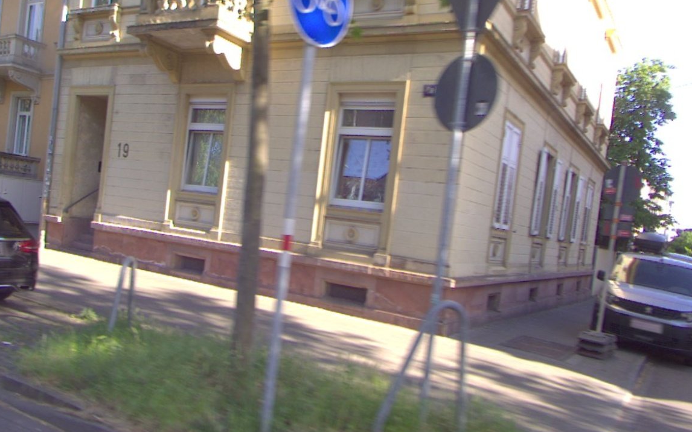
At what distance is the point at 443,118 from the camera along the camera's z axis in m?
4.88

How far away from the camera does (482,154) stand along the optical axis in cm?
1010

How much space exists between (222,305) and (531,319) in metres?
7.25

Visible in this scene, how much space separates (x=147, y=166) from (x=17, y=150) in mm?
12062

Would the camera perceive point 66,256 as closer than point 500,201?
No

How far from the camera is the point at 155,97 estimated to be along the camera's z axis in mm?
12322

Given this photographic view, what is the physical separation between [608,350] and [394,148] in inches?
177

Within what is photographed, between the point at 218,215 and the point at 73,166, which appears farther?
the point at 73,166

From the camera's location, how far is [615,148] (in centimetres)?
2550

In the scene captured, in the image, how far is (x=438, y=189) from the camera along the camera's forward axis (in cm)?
949

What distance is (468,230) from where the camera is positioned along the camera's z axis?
9.90 metres

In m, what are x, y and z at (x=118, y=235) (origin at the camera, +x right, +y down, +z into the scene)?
(-4.97, 0.41, 12.66)

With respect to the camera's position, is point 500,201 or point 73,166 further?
point 73,166

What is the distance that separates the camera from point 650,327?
10.5 m

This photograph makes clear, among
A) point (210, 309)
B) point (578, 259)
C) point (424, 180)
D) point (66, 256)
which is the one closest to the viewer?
point (210, 309)

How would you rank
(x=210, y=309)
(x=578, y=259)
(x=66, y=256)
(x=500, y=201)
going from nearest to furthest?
(x=210, y=309), (x=500, y=201), (x=66, y=256), (x=578, y=259)

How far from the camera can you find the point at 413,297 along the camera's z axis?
9.53 m

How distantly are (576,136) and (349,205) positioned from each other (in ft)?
29.3

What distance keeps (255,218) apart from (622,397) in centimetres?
529

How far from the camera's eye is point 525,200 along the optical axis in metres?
12.9

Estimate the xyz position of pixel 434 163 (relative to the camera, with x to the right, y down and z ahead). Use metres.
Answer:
(1.36, -0.78, 9.52)

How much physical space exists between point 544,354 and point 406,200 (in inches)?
119

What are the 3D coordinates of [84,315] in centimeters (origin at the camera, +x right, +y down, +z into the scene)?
(-332, 121, 728)
